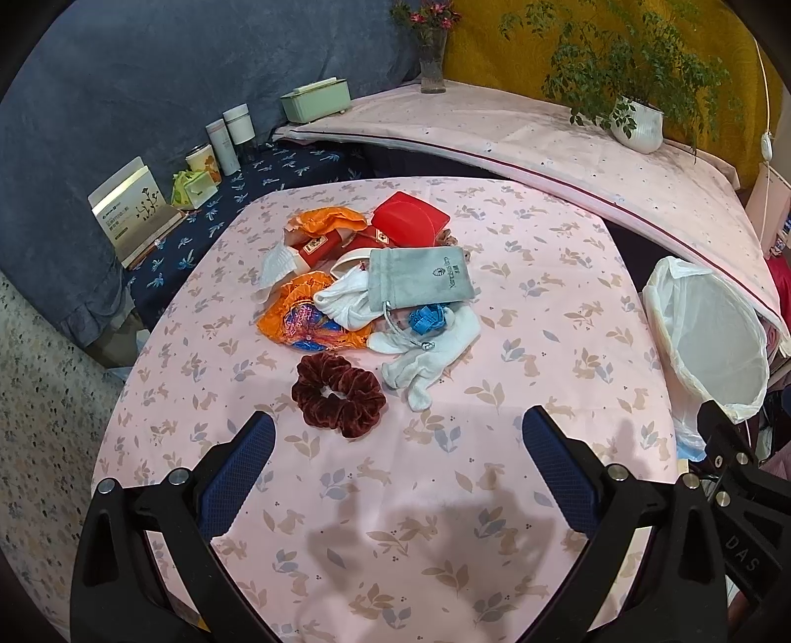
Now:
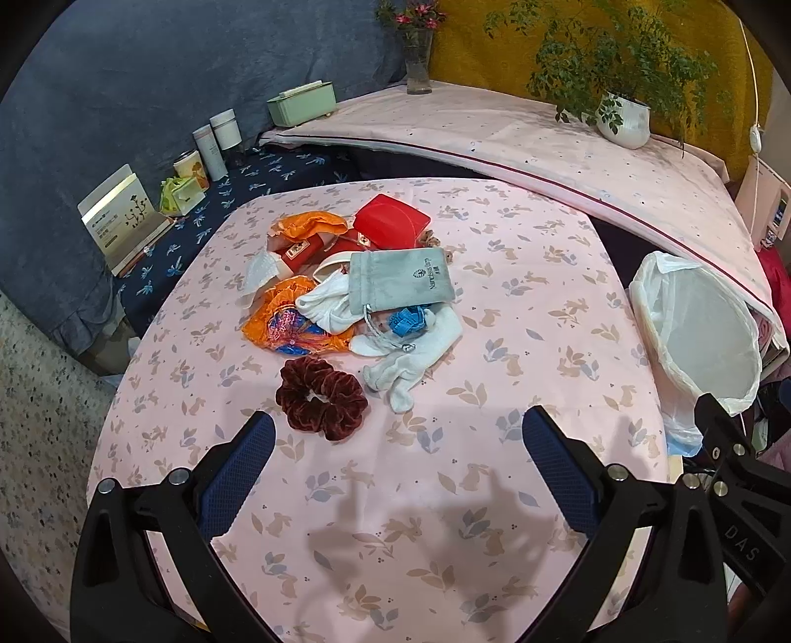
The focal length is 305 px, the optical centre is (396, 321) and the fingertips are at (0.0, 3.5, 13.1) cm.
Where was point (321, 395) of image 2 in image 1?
[338, 392]
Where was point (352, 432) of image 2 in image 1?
[369, 429]
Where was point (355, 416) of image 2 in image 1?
[373, 414]
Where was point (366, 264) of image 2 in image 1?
[386, 261]
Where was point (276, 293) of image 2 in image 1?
[292, 288]
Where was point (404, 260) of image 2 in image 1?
[423, 259]
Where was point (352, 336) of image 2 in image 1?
[370, 333]
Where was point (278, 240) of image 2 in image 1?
[295, 235]
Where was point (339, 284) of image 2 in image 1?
[358, 280]
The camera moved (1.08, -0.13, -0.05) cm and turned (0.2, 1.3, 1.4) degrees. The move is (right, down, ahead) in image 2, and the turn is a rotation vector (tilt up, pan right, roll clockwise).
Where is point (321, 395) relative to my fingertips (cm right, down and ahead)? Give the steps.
Same point in image 1: (338, 392)
Lens distortion: too large to triangulate
Depth ≈ 26.1 cm
Right of the camera ≈ -6.7 cm
Down from the camera ≈ 6.7 cm
From the fingertips = (right, down, depth) - fingertips = (-6.7, 6.7, 26.1) - (0.0, 3.5, 13.1) = (-6.7, 3.2, 13.0) cm
Between the fingers? no
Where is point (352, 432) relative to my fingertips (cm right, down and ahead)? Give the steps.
Same point in image 1: (369, 429)
Lens distortion: small
With the camera's turn undone = (369, 429) rotated by (-0.2, -1.3, -1.4) degrees = (365, 431)
Parallax in x = 365 - 352 = 13 px
Pixels from centre = 365 - 396 = -31 px
Depth = (focal length · move right - pixels from centre · move ahead) / parallax = (305 · 1.08 - (-31) · (-0.05)) / 13 = (329.4 - 1.55) / 13 = 327.85 / 13 = 25.2 cm
Right of the camera ≈ -3.8 cm
Down from the camera ≈ 9.7 cm
From the fingertips = (right, down, depth) - fingertips = (-3.8, 9.7, 25.2) - (0.0, 3.5, 13.1) = (-3.8, 6.2, 12.1) cm
Between the fingers? no
